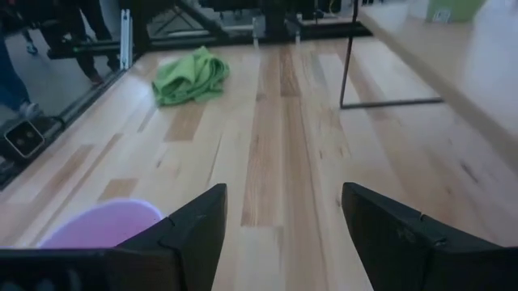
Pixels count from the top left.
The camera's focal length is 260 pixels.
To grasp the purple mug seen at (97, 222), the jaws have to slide left.
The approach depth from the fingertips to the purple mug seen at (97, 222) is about 6.1 cm.
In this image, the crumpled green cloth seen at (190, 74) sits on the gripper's left.
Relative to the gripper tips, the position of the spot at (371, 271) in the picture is lower.
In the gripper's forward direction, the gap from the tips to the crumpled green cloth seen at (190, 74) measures 39.6 cm.
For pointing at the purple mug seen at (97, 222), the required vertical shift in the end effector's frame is down.
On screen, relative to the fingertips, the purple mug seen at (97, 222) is lower.
